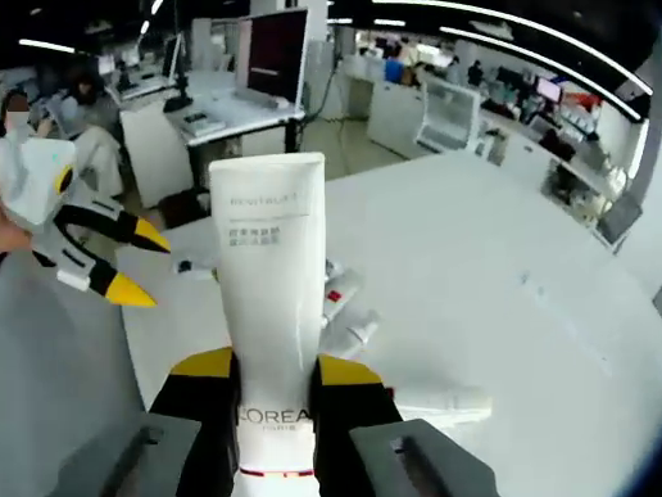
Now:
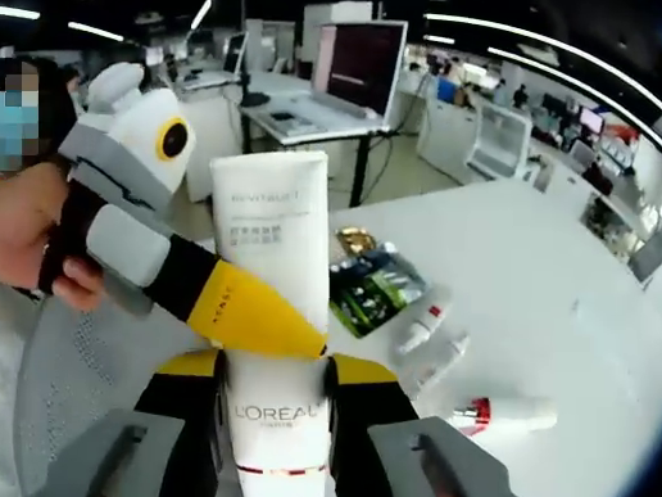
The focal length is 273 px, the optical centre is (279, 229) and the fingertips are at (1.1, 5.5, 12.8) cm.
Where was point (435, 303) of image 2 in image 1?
[337, 288]
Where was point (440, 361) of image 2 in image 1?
[341, 350]
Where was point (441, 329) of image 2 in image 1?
[344, 315]
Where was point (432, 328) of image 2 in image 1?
[330, 314]
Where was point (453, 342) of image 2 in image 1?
[354, 328]
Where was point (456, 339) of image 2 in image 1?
[358, 325]
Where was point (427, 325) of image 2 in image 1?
[325, 312]
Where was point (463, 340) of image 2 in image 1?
[368, 327]
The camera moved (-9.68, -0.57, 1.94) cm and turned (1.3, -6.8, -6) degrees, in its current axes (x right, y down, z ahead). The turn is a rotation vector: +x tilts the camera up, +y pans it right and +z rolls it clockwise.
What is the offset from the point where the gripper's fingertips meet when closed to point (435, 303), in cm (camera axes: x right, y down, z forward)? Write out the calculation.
Same point in image 1: (337, 288)
Lens distortion: too large to triangulate
Depth by eye ≈ 28.7 cm
Right of the camera ≈ 19.2 cm
Down from the camera ≈ 9.1 cm
From the fingertips = (right, down, depth) − fingertips = (19.2, 9.1, 28.7) − (1.1, 5.5, 12.8) = (18.1, 3.6, 15.9) cm
Between the fingers? no
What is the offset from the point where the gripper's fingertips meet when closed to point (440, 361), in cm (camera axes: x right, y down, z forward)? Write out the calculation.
Same point in image 1: (341, 350)
Lens distortion: too large to triangulate
Depth by eye ≈ 22.3 cm
Right of the camera ≈ 16.7 cm
Down from the camera ≈ 13.7 cm
From the fingertips = (right, down, depth) − fingertips = (16.7, 13.7, 22.3) − (1.1, 5.5, 12.8) = (15.6, 8.2, 9.5) cm
Between the fingers? no
